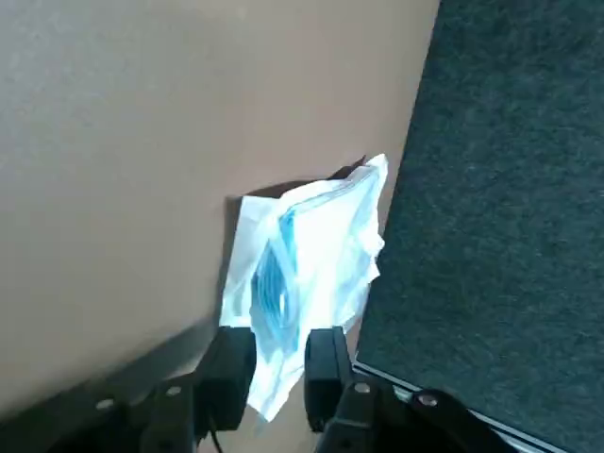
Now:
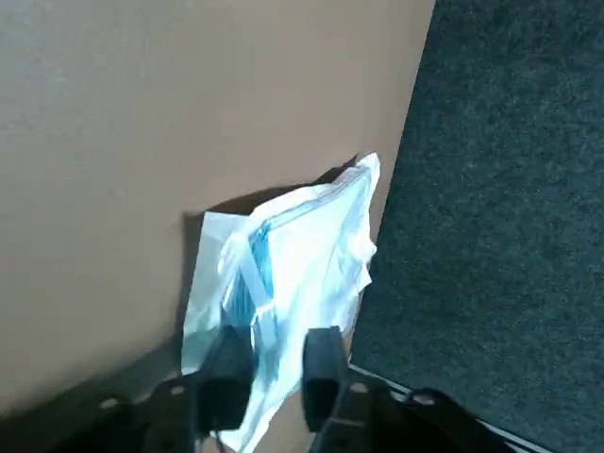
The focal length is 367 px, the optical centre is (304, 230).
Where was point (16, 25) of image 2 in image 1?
[132, 51]
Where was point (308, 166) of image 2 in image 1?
[322, 164]
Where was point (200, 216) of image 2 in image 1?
[239, 200]
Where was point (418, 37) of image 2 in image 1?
[421, 46]
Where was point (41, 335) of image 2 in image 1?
[126, 287]
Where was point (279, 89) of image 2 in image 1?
[301, 95]
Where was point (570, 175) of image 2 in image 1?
[568, 175]
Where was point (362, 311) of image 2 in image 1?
[369, 307]
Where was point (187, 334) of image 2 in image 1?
[225, 305]
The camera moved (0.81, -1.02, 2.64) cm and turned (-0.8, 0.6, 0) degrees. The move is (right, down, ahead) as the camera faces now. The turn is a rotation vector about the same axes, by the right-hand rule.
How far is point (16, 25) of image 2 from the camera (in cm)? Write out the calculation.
Match in image 1: (132, 51)
Lens distortion: small
With the camera's turn undone = (132, 51) rotated by (0.8, -0.6, 0) degrees = (126, 44)
Shift in x = 126 - 16 = 110 px
Pixels from centre = 126 - 304 = -178 px
Depth = (focal length × move right - pixels from centre × move ahead) / shift = (367 × 0.81 - (-178) × 2.64) / 110 = (297.27 - (-469.92)) / 110 = 767.19 / 110 = 7.0 cm
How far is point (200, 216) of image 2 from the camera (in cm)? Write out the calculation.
Match in image 1: (239, 200)
Lens distortion: small
With the camera's turn undone = (239, 200) rotated by (0.8, -0.6, 0) degrees = (235, 195)
Shift in x = 235 - 200 = 35 px
Pixels from centre = 235 - 304 = -69 px
Depth = (focal length × move right - pixels from centre × move ahead) / shift = (367 × 0.81 - (-69) × 2.64) / 35 = (297.27 - (-182.16)) / 35 = 479.43 / 35 = 13.7 cm
